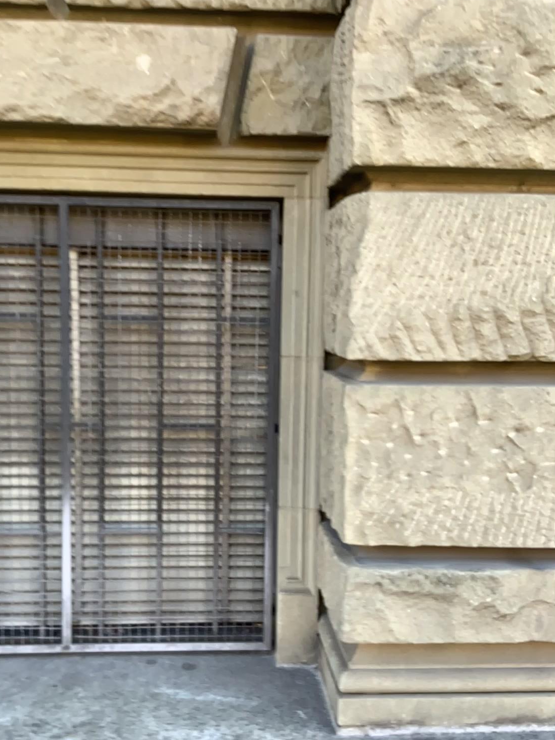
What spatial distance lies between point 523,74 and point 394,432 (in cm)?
100

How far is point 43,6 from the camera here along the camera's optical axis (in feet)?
7.87

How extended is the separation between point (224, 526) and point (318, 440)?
488mm

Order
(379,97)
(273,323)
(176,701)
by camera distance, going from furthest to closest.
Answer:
(273,323)
(176,701)
(379,97)

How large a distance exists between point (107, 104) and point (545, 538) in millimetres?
1761

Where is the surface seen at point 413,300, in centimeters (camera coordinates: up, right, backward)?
(18, 36, -215)

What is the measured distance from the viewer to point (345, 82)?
2.16 m

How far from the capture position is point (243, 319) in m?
2.73

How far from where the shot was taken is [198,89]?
7.80 feet

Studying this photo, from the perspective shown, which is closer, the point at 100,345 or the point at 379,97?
the point at 379,97

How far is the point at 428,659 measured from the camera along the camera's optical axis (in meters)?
2.29

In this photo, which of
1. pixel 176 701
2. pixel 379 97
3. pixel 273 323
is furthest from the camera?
pixel 273 323

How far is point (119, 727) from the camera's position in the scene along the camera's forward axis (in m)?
2.25

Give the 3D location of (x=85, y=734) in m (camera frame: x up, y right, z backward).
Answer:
(-1.01, -0.53, -2.21)

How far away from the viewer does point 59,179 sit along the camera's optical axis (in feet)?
8.26

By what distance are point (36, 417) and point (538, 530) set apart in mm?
1636

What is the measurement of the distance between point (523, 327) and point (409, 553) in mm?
689

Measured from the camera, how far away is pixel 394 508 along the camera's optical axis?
2.19m

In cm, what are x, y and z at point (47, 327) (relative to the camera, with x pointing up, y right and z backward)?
(14, -77, -269)

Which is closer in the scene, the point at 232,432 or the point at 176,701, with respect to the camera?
the point at 176,701

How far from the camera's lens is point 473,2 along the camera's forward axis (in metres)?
2.14

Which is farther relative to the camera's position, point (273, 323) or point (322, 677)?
point (273, 323)

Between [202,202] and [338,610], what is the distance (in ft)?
4.43
